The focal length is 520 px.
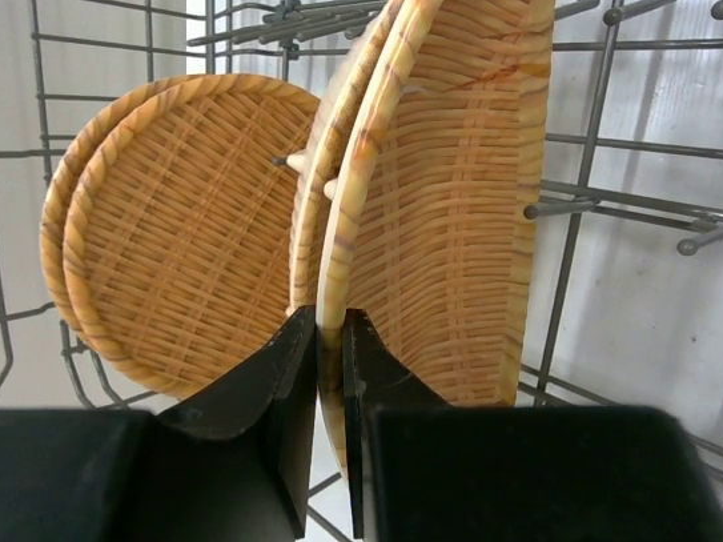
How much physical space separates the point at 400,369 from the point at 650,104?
207 millimetres

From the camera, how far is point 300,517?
0.309 feet

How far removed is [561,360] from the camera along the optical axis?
284 mm

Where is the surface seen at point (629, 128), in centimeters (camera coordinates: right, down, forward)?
(12.5, -6.7, 24.1)

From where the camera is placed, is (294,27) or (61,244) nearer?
(61,244)

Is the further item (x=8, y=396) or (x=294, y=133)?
(x=8, y=396)

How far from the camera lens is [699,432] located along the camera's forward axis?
0.240 m

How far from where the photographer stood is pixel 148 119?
0.754 feet

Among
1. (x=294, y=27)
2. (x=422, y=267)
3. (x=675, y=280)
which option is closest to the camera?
(x=422, y=267)

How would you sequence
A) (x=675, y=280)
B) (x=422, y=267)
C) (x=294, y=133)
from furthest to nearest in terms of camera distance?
1. (x=294, y=133)
2. (x=675, y=280)
3. (x=422, y=267)

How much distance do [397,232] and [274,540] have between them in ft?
0.366

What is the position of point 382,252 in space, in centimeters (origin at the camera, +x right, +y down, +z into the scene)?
(0.7, -0.6, 16.7)

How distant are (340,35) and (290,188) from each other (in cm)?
12.9

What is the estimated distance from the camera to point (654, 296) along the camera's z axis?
0.246 metres

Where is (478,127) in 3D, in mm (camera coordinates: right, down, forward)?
(39, -48, 173)

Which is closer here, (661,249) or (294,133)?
(661,249)

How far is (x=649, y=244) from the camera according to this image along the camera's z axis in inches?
9.60

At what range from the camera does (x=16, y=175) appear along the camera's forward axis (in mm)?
463

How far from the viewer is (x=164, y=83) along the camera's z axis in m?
0.254

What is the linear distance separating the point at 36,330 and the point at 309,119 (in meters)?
0.400

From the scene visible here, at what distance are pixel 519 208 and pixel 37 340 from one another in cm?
50.7

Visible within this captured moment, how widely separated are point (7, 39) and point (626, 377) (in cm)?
52.6

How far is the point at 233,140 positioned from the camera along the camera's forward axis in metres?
0.263
